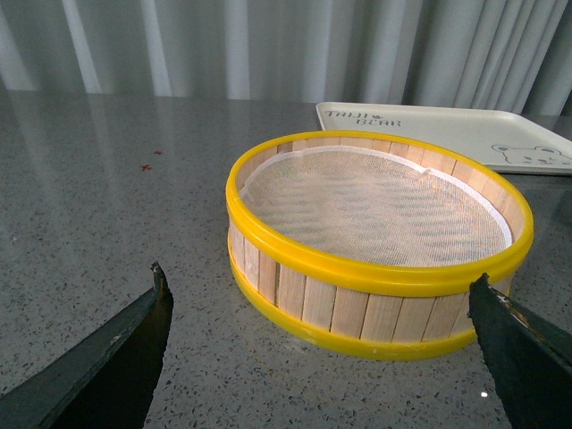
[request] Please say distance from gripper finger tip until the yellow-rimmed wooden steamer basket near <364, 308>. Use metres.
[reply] Distance from the fingertips to the yellow-rimmed wooden steamer basket near <364, 308>: 0.10 m.
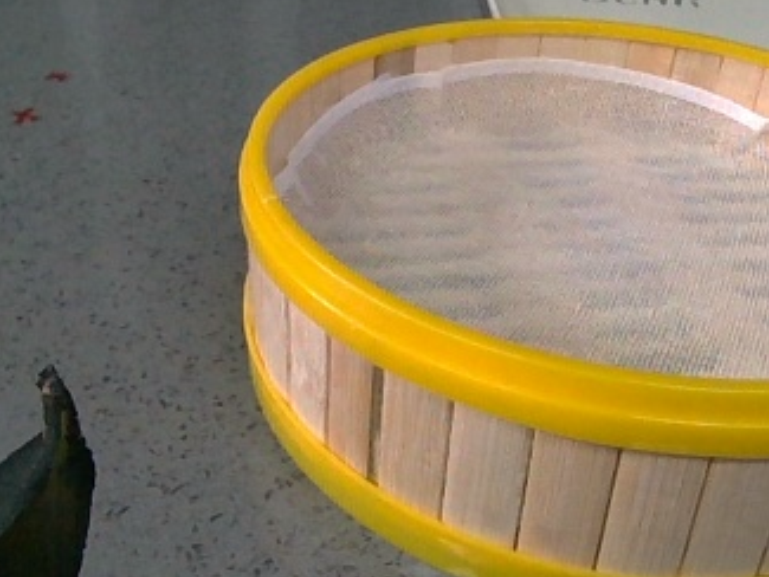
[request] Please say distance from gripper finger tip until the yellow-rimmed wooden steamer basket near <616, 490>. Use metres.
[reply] Distance from the fingertips to the yellow-rimmed wooden steamer basket near <616, 490>: 0.10 m.
